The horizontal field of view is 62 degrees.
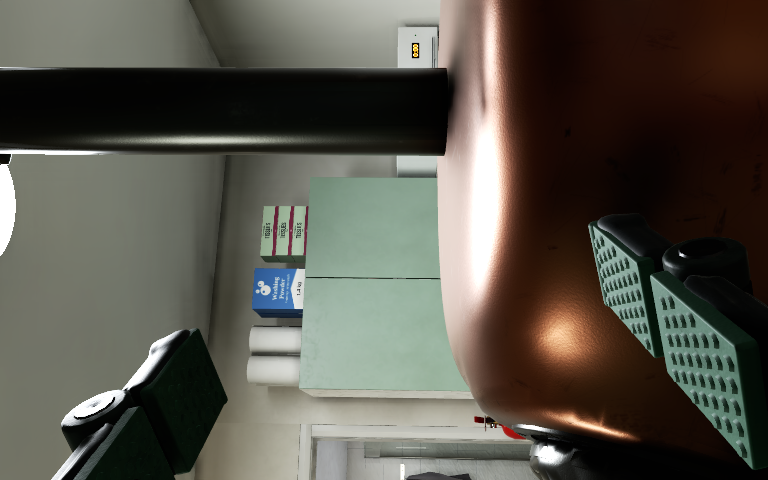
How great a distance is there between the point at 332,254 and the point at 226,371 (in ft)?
2.627

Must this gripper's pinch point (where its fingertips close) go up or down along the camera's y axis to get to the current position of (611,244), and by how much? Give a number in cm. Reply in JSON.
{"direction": "up", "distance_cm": 2.3}

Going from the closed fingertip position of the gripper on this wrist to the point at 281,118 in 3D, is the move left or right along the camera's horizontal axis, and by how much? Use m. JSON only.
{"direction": "left", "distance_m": 0.062}

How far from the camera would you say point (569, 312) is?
219mm

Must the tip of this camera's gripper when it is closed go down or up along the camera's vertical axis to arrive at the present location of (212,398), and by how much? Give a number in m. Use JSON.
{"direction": "down", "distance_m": 0.019}

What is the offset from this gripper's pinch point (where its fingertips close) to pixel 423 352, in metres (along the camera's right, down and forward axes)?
(0.149, 0.412, 2.329)

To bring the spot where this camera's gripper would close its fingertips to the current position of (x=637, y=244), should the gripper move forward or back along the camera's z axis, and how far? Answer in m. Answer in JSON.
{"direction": "back", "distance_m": 0.023}

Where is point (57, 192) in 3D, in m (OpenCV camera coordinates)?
(-0.848, -0.123, 1.671)

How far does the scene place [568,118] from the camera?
19.8 cm

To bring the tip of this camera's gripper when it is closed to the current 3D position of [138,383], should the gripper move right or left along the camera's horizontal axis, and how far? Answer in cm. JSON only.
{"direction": "left", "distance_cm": 6.3}

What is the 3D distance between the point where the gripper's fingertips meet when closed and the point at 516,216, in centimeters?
7.2

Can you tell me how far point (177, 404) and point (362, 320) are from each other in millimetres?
2400

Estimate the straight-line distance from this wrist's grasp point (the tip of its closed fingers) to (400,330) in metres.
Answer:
2.381

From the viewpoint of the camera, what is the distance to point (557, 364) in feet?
0.769

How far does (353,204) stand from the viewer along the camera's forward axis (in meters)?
2.689

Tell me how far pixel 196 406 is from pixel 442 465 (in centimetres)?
722.6

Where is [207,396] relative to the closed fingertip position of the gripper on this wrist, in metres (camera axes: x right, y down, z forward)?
(-0.052, 0.018, 0.007)

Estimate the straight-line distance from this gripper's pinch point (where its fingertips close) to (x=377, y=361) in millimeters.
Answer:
2366

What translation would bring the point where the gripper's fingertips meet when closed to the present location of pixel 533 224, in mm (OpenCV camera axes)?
(45, -29, 45)

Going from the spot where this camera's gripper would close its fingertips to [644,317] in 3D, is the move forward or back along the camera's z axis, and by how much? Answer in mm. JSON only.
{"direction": "back", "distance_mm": 24}
